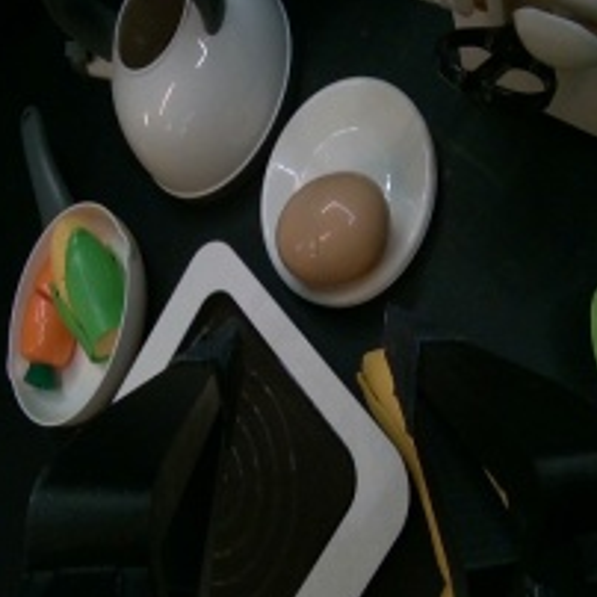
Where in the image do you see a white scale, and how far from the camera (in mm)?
(282, 450), 218 mm

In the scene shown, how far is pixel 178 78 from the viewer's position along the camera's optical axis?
0.255 meters

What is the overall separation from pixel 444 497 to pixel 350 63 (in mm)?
215

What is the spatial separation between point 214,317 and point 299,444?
7.1 centimetres

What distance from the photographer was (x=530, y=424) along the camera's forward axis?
0.266ft

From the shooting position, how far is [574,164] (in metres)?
0.207

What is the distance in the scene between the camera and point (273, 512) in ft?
0.706

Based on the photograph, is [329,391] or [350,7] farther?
[350,7]

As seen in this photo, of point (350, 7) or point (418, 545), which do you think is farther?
point (350, 7)

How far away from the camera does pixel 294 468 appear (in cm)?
21.4

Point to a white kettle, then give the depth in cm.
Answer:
(193,51), 25.1 cm

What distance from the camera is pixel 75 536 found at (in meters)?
0.070

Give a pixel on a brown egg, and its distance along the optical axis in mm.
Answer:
(332, 223), 222 mm

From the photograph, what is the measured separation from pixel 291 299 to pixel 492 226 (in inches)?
4.22

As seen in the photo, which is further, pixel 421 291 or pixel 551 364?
pixel 421 291

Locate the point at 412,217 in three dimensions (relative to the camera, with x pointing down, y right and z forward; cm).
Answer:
(-3.0, 5.6, 22.8)

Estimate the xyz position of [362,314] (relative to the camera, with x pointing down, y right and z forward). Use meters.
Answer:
(0.006, 0.033, 0.241)

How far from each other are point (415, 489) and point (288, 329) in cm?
7.9

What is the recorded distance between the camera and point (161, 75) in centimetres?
25.7

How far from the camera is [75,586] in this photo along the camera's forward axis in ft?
0.227
